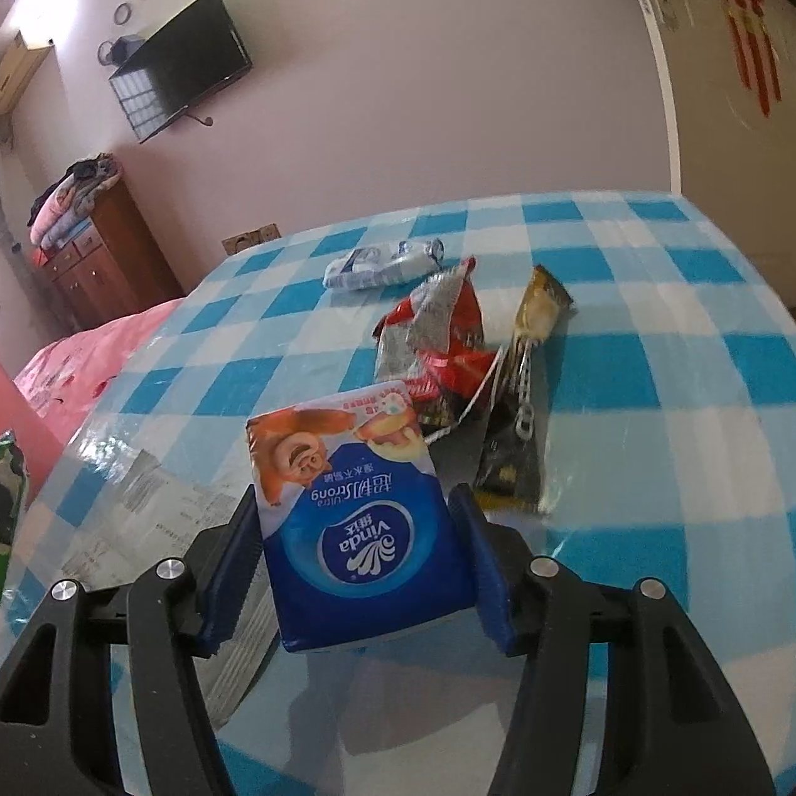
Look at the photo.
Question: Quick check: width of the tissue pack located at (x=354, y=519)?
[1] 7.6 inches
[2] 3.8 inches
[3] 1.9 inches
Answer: 3

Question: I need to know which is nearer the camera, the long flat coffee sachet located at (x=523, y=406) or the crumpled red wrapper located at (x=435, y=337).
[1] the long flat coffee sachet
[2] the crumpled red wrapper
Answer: 1

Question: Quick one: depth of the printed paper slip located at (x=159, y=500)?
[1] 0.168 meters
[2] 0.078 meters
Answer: 1

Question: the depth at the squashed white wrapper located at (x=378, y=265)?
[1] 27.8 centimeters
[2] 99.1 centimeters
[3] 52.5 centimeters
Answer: 1

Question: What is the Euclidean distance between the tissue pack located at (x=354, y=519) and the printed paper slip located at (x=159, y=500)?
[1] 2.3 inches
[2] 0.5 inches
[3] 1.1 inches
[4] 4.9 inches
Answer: 4

